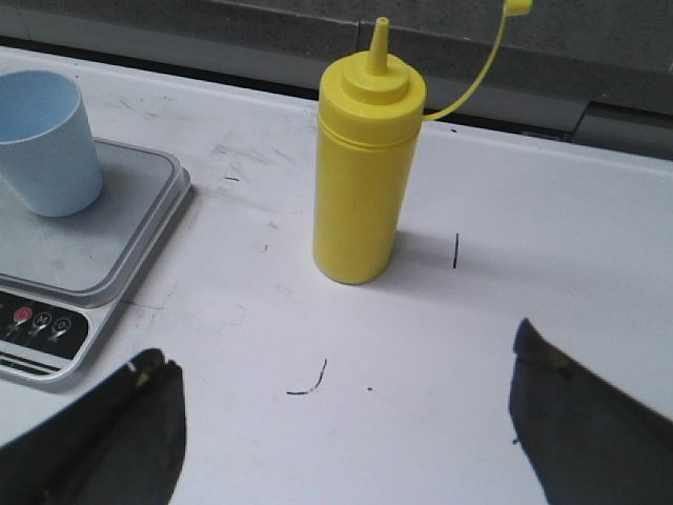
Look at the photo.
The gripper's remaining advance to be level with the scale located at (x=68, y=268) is 23.2cm.
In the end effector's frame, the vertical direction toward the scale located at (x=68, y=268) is down.
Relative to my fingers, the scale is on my left.
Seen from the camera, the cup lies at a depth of 33.7cm.
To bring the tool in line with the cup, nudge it left.
